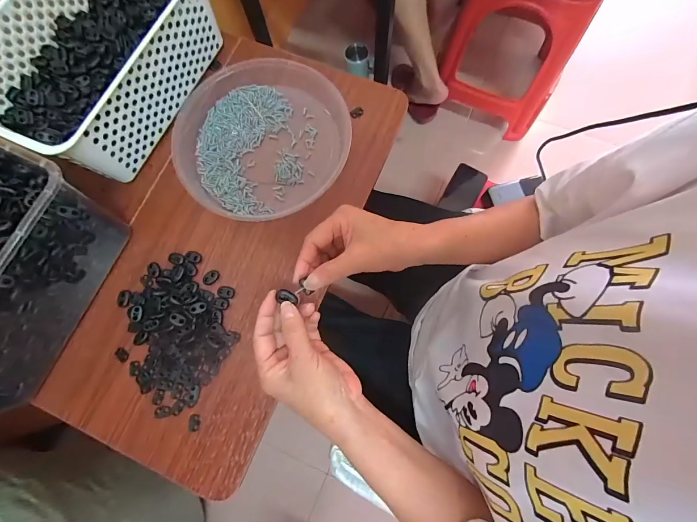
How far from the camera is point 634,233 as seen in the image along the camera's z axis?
218mm

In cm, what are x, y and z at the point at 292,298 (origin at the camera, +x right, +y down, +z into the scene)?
(-5.3, 3.5, 31.3)

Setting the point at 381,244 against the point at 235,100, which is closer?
the point at 381,244

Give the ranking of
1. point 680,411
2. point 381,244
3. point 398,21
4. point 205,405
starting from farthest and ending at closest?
point 398,21
point 205,405
point 381,244
point 680,411

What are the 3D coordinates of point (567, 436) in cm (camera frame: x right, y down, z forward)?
(12.6, 10.1, 19.0)

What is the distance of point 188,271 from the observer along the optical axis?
428 millimetres

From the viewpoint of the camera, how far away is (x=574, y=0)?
66.4 centimetres

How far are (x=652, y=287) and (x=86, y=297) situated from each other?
1.837 ft

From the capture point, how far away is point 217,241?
1.467 ft

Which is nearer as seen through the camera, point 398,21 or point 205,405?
point 205,405

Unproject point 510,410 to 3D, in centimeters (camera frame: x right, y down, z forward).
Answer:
(11.5, 10.7, 23.5)

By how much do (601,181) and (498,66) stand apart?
1.078 meters

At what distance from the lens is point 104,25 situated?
1.502ft

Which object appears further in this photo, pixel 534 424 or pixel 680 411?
pixel 534 424

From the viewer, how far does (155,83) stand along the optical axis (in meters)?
0.426

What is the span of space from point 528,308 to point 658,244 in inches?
3.38

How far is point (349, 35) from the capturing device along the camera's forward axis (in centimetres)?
121.2

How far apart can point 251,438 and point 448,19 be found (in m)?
1.497

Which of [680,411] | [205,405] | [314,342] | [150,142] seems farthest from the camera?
[150,142]

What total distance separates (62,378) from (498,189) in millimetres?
841

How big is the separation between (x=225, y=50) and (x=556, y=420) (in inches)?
24.49

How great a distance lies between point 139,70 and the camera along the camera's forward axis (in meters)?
0.397

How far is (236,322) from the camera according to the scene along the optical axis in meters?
0.418
